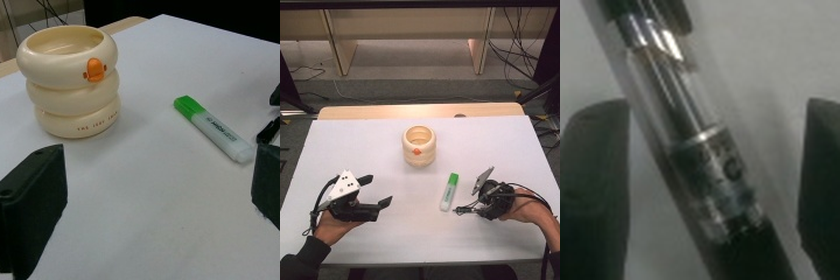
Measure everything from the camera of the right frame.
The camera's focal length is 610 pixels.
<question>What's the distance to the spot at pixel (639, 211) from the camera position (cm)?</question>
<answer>11.5 cm.</answer>
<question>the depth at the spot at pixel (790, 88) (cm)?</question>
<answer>11.7 cm.</answer>
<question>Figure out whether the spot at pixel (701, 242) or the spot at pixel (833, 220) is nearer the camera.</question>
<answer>The spot at pixel (833, 220).</answer>
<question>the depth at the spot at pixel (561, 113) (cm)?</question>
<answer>11.2 cm.</answer>
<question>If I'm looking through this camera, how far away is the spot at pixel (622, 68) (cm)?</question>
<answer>11.3 cm.</answer>
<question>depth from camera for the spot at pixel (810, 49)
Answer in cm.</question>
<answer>11.7 cm.</answer>
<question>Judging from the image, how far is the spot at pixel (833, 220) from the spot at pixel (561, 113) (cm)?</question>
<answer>5.3 cm.</answer>
